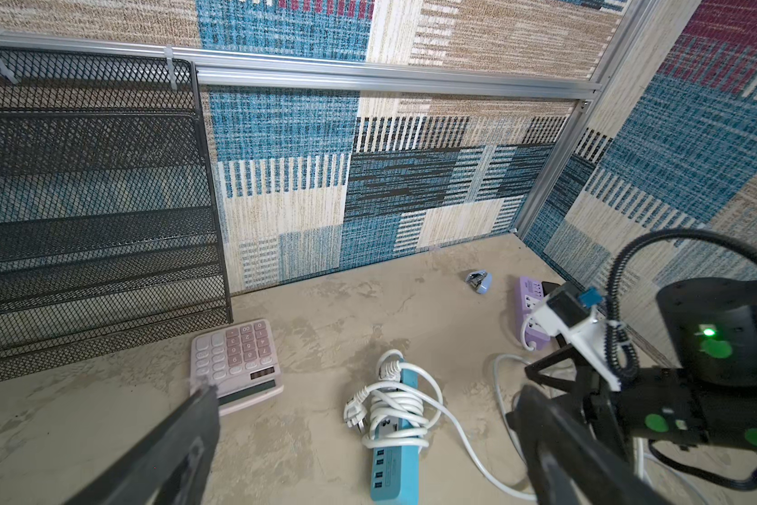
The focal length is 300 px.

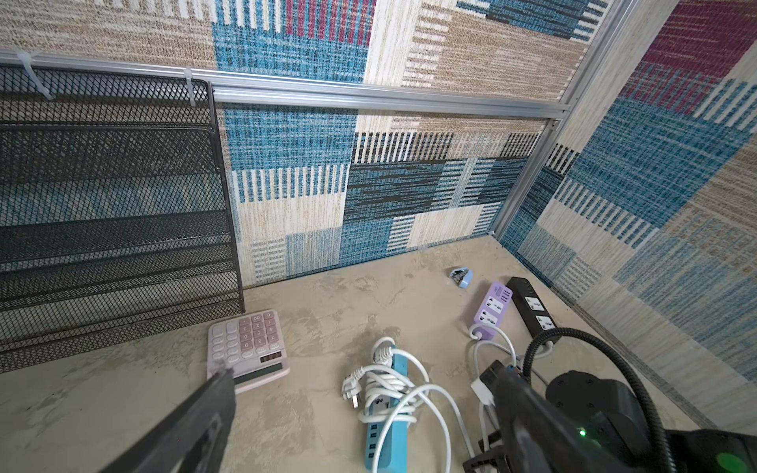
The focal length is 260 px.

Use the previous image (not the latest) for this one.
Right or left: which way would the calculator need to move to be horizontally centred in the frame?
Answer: Right.
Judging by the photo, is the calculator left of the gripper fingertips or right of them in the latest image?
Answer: Left.
